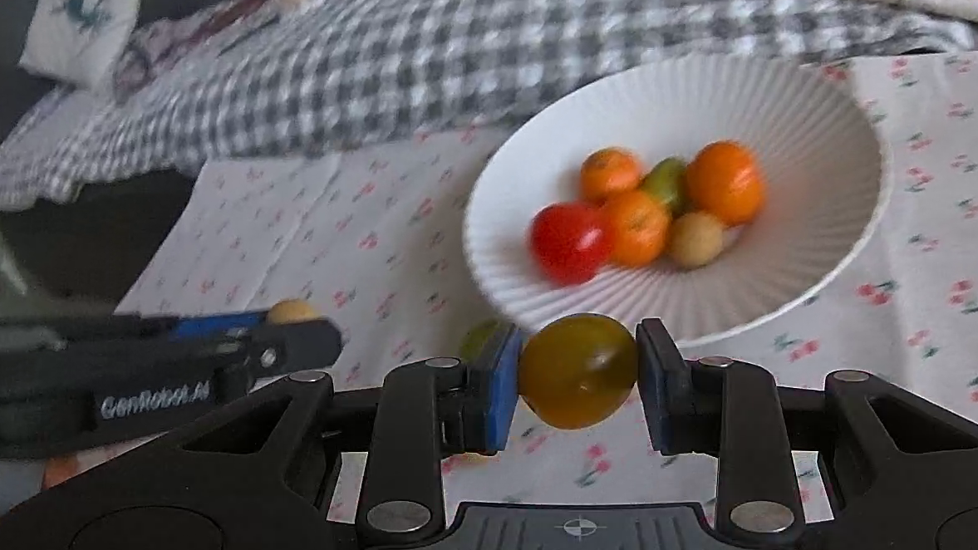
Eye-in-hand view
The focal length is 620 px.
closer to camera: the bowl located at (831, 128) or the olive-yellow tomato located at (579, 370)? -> the olive-yellow tomato
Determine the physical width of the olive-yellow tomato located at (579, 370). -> about 2.8 cm
